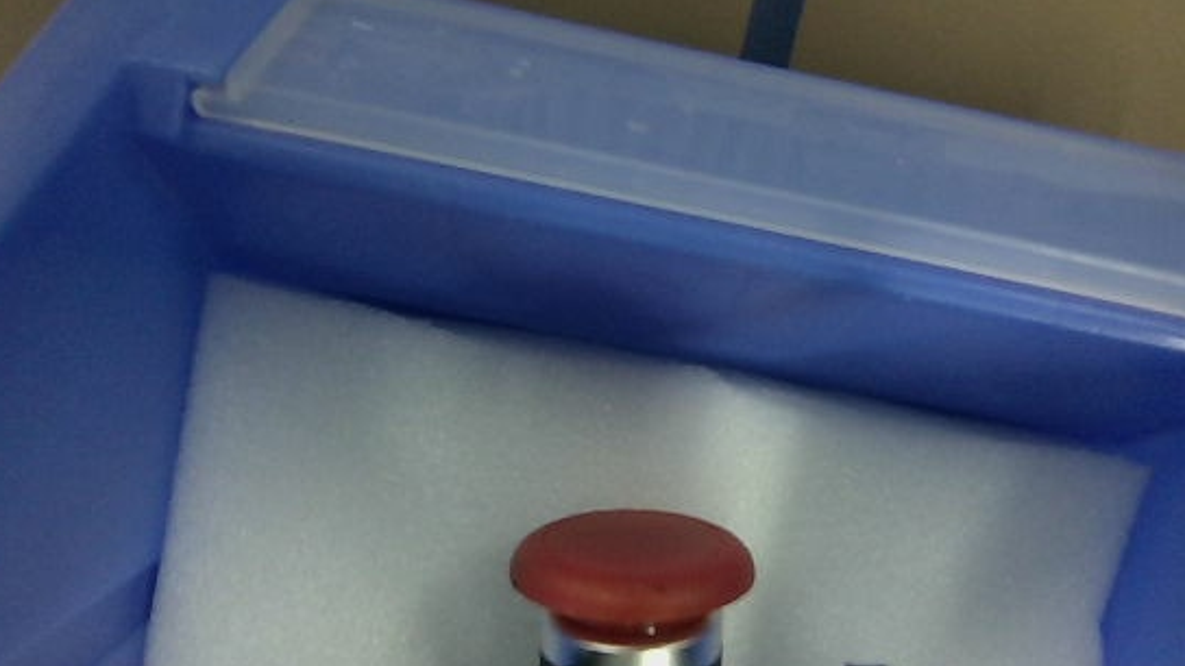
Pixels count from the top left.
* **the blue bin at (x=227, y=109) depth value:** 5.3 in
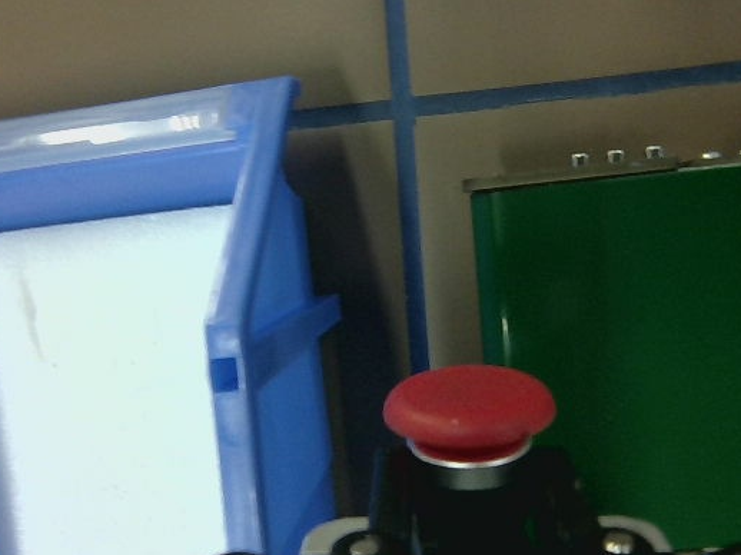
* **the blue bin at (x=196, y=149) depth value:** 11.2 in
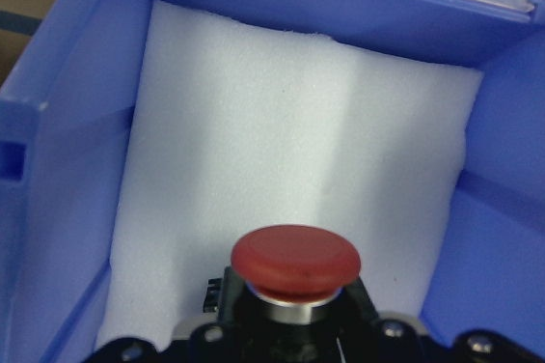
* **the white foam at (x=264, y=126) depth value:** 9.1 in
